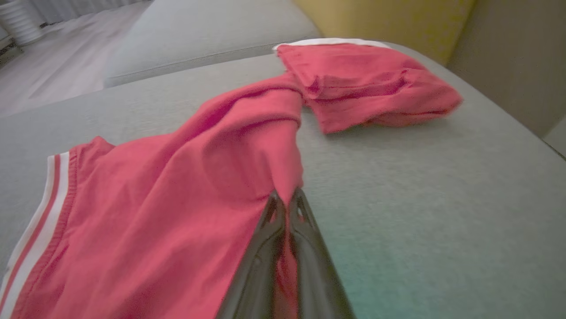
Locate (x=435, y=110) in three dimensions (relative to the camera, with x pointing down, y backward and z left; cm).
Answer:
(-6.1, -19.6, -13.9)

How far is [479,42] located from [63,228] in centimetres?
78.1

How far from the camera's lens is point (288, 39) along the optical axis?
49.9 cm

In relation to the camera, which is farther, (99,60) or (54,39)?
(54,39)

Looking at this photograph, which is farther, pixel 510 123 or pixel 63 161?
pixel 510 123

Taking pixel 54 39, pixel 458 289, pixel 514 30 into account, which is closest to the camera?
pixel 458 289

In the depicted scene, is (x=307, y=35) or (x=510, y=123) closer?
(x=510, y=123)

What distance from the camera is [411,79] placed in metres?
0.187

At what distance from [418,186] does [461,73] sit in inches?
22.76

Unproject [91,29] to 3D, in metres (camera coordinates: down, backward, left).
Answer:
(-1.496, -2.098, 1.943)

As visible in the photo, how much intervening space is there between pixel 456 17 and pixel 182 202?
674 mm

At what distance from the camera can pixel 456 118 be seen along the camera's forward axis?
225 mm

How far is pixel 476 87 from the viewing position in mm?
528

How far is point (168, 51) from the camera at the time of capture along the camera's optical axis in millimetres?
486

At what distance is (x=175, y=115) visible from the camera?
9.80 inches

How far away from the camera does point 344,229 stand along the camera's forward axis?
159mm

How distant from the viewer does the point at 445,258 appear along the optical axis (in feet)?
0.477

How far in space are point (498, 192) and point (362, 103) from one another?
13.2cm

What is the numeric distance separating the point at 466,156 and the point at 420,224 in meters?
0.092

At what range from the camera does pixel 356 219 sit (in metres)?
0.163

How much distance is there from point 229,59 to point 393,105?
0.429m

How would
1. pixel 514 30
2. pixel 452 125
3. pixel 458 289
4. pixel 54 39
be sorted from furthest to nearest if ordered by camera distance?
pixel 54 39 → pixel 514 30 → pixel 452 125 → pixel 458 289

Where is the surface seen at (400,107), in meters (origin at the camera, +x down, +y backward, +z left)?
(-0.059, -0.185, -0.100)
